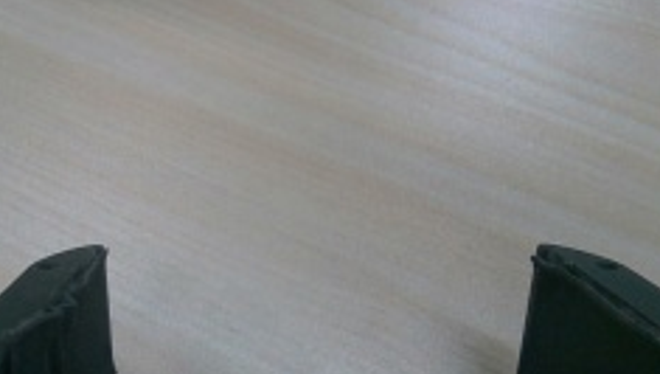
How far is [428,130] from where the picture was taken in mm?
146

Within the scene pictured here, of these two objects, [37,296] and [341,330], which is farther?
[341,330]

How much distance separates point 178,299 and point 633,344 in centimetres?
8.1

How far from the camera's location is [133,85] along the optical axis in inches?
5.99

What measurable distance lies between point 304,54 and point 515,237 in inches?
2.71

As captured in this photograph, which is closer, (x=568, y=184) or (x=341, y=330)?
(x=341, y=330)

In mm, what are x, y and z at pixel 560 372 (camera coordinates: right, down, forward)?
(32, 26, 87)

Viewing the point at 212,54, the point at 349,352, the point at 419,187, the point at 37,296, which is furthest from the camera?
the point at 212,54

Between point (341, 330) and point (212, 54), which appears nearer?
point (341, 330)

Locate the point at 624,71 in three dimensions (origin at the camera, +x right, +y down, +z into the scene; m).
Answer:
(0.070, -0.027, 0.158)

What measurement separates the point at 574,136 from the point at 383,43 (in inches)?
2.01

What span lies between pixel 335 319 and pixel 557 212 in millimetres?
53

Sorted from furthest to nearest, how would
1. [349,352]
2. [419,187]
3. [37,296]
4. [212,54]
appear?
[212,54] → [419,187] → [349,352] → [37,296]

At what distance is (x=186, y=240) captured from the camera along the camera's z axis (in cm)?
12.8

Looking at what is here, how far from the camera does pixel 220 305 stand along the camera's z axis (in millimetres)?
120

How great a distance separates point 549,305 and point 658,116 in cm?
8.2

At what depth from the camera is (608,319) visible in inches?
3.09

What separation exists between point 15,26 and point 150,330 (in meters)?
0.101

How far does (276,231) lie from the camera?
13.0cm

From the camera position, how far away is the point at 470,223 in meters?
0.133

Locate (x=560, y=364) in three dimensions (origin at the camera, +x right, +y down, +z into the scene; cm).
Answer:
(3.2, 2.5, 8.7)

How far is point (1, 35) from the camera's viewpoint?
0.530ft

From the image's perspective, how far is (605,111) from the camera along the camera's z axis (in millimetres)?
151
